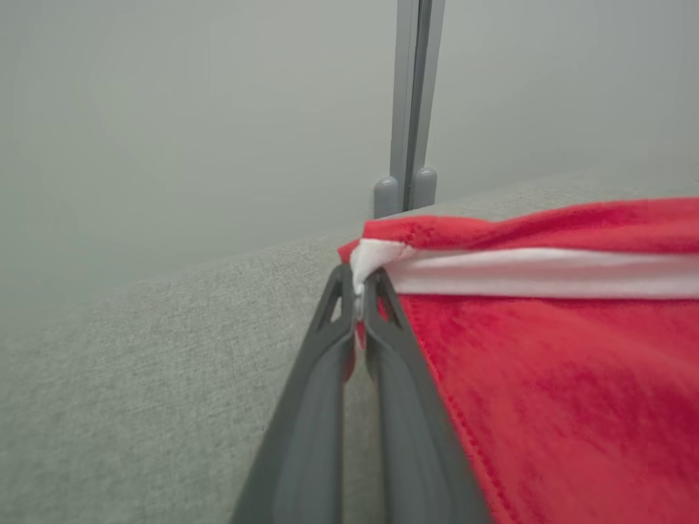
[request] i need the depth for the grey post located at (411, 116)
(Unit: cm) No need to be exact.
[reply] I'd say 46 cm.
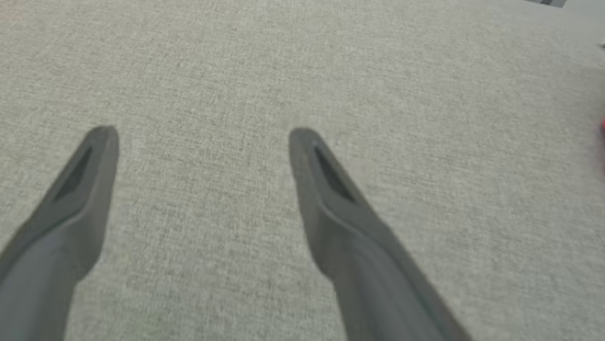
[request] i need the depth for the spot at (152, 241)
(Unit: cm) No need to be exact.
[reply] I'd say 16 cm.
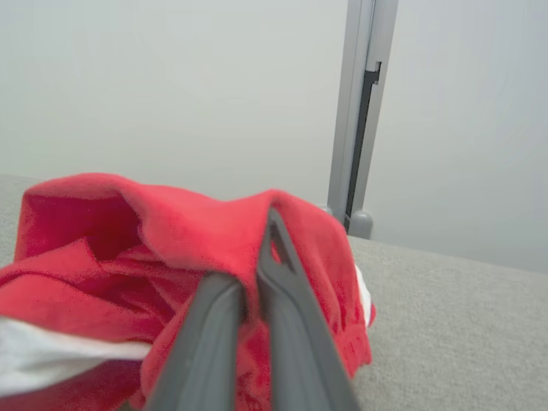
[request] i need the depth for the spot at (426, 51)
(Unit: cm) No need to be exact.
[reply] I'd say 51 cm.
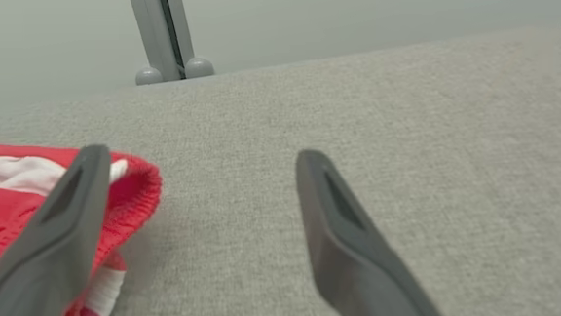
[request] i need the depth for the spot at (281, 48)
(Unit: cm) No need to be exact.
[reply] I'd say 63 cm.
